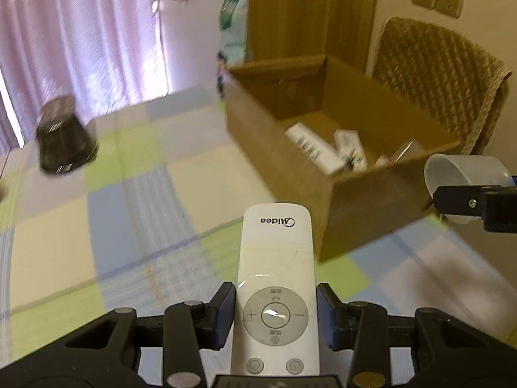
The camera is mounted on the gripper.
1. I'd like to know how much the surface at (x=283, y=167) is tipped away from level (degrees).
88
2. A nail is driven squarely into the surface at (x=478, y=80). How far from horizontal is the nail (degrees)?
3
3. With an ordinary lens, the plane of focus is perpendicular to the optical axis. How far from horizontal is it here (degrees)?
48
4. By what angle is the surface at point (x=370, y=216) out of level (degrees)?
90
